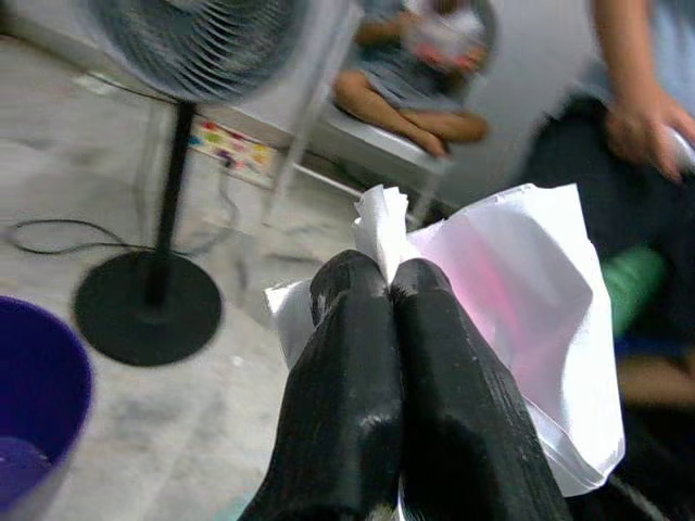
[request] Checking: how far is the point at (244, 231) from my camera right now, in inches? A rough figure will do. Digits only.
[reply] 47
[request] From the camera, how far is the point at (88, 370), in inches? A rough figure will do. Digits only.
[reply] 20
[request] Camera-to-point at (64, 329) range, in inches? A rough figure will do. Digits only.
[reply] 21
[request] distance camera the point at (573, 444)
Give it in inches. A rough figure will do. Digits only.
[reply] 4
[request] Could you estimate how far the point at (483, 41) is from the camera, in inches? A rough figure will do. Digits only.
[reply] 45
